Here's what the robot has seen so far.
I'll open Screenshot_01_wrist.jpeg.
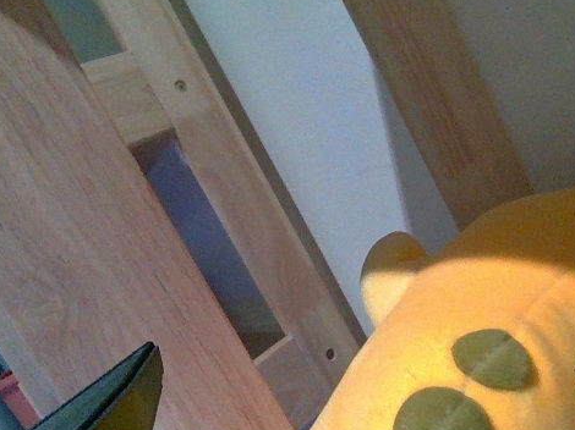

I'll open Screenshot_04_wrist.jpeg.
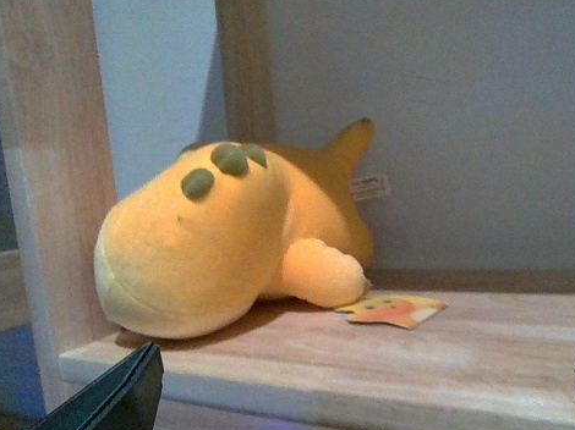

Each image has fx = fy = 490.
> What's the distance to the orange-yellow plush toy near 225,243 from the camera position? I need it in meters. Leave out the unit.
0.283
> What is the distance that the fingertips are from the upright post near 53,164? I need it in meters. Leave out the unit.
0.280
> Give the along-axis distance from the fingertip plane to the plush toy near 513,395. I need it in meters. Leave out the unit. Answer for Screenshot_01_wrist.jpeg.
0.008
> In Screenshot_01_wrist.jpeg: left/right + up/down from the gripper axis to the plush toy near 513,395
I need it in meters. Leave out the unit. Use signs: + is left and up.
-0.037, -0.018
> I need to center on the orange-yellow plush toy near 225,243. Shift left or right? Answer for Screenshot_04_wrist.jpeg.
left
